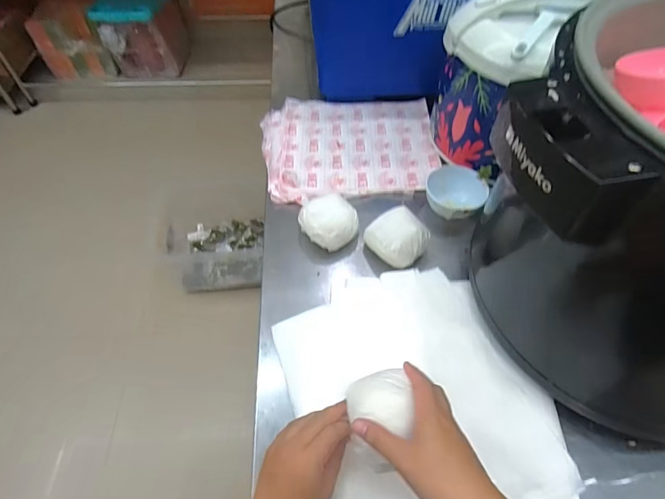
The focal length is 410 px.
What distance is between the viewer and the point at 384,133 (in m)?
0.77

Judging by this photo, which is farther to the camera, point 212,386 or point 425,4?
point 212,386

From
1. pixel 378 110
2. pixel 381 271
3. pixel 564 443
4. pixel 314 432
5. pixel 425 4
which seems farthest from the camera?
pixel 378 110

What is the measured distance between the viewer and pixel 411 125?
78.2 cm

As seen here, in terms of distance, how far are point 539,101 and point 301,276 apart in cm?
36.9

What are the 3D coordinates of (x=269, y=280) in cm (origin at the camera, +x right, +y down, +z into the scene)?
(-9.0, 4.3, 58.1)

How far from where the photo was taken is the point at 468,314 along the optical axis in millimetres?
530

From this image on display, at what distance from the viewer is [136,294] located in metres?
1.32

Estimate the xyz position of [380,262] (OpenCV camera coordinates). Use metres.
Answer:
(0.069, 0.018, 0.585)

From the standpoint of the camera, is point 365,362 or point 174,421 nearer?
point 365,362

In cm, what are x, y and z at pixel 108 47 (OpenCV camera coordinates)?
(-125.8, -113.5, 229.1)

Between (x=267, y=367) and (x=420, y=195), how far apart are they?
0.36 m

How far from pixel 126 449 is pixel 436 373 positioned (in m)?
1.12

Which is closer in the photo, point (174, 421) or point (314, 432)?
point (314, 432)

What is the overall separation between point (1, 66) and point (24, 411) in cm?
202.1

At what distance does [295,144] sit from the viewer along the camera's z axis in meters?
0.75

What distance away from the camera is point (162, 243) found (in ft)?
4.72

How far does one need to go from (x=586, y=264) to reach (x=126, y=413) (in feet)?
4.39

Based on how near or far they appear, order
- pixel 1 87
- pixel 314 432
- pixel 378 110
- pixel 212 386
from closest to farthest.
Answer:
pixel 314 432 < pixel 378 110 < pixel 212 386 < pixel 1 87

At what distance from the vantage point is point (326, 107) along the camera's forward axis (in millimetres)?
822

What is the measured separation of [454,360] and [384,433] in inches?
7.32

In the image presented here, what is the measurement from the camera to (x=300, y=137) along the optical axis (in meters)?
0.77

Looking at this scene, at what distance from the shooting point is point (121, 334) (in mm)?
1274
